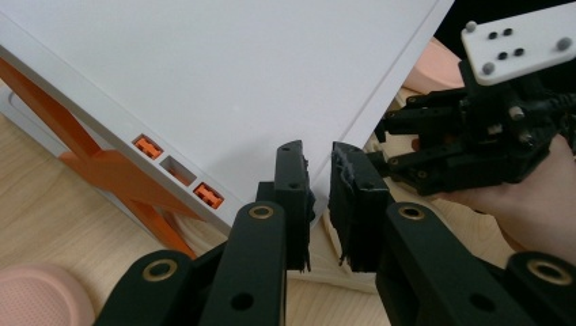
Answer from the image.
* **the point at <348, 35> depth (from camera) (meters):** 0.16
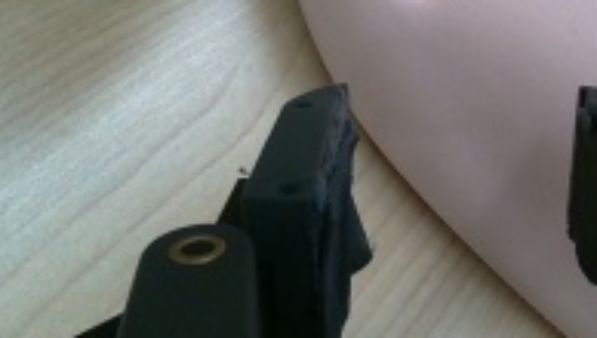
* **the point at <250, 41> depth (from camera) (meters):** 0.16
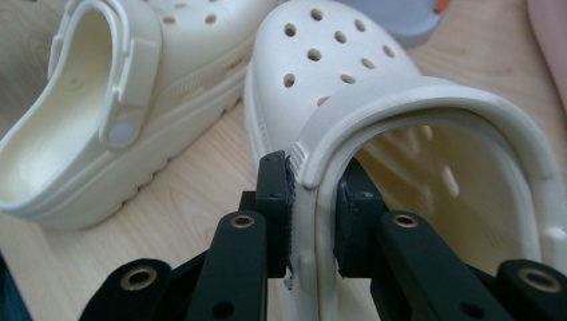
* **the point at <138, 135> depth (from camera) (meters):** 0.19
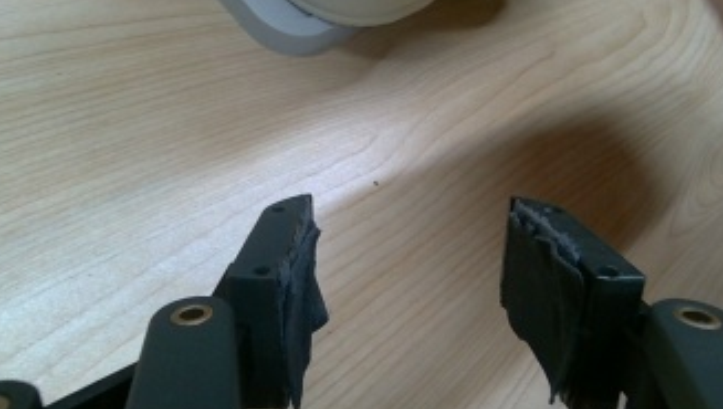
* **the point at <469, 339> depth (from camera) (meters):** 0.19
